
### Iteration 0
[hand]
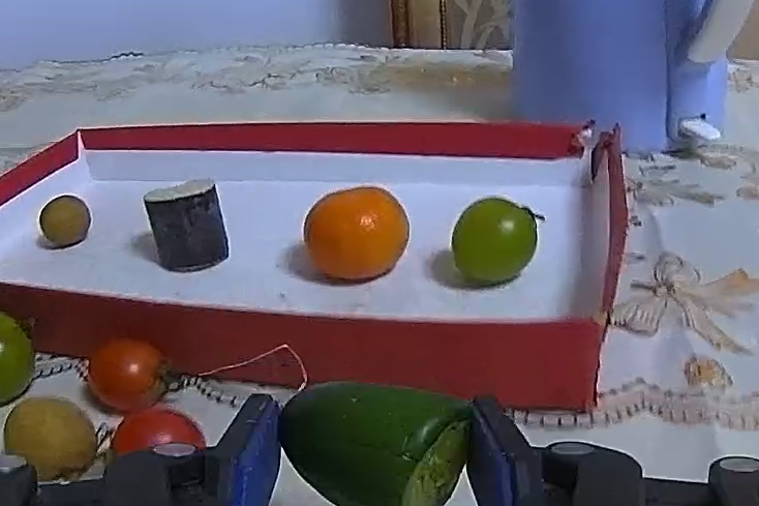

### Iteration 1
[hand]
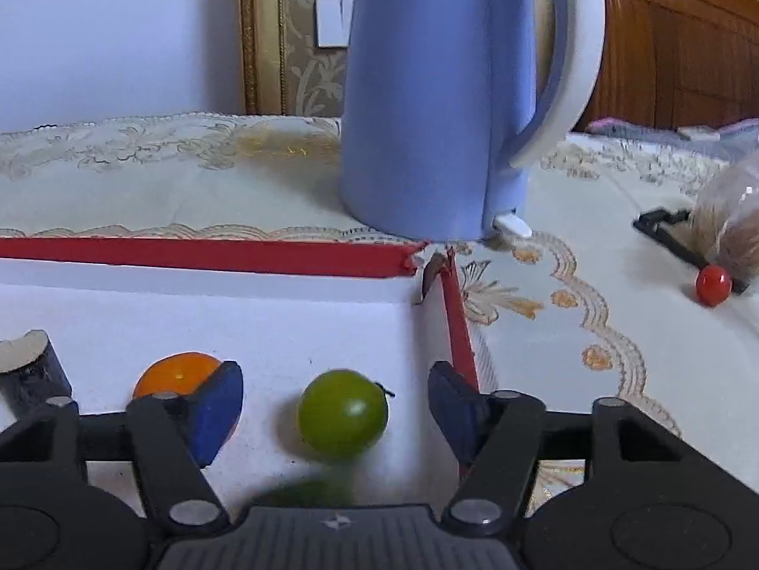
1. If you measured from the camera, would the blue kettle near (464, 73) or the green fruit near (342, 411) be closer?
green fruit
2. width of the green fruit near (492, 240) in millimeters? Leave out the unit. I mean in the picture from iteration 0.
35
